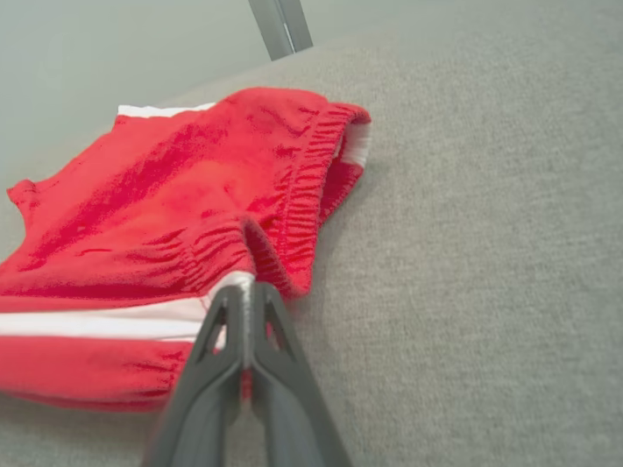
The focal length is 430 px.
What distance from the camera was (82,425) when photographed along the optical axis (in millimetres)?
178

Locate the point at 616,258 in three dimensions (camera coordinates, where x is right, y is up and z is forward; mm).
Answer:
(104, -9, 167)

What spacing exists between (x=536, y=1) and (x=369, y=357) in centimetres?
28.4

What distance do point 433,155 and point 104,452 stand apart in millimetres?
207

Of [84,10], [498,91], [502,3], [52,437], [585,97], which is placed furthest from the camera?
[84,10]

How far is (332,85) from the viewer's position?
1.052 feet

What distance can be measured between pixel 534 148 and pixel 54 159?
1.394ft

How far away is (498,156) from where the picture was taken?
217 millimetres

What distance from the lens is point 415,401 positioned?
0.490 feet

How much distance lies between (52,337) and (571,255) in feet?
0.632

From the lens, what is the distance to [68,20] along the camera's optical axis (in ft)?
2.289

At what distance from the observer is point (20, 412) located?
0.634 feet

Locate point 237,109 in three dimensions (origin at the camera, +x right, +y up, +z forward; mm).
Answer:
(-42, 71, 249)

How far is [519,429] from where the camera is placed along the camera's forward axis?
0.448 feet

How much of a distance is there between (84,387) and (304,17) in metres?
0.691

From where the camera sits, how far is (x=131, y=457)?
162 millimetres

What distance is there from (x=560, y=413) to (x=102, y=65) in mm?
839

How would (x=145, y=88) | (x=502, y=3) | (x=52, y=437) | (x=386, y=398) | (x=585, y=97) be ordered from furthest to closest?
(x=145, y=88)
(x=502, y=3)
(x=585, y=97)
(x=52, y=437)
(x=386, y=398)

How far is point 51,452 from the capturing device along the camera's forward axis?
0.174 metres

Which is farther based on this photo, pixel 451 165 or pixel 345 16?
pixel 345 16

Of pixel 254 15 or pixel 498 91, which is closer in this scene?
pixel 498 91

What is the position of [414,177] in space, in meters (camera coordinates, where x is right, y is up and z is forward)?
(0.048, 0.026, 0.222)

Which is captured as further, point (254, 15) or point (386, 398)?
point (254, 15)
